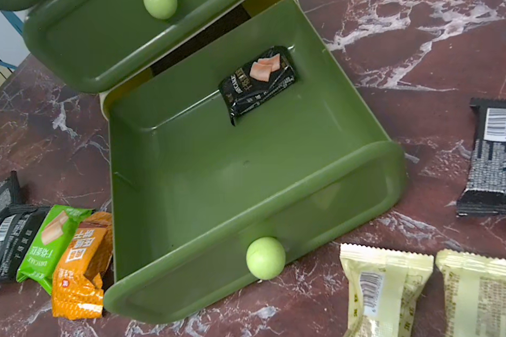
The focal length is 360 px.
Which way would you flick the black packet at 243,91, left or right from the camera's view, to shrink its gap to the pale yellow packet at 493,290?
Answer: Right.
In pixel coordinates with the origin at the top-left and y increasing downward, which has the smaller y value: the black packet at 243,91 or the pale yellow packet at 493,290?
Answer: The black packet.
Towing the black packet at 243,91 and the pale yellow packet at 493,290 away from the lens together, is the black packet at 243,91 the trailing one?
Answer: No.
Which has fewer pixel columns between it and the image's left edge: the black packet at 243,91 or the pale yellow packet at 493,290?
Answer: The black packet.
Would the black packet at 243,91 need a longer hook than the pale yellow packet at 493,290 to pull it in to the camera?
Answer: Yes.
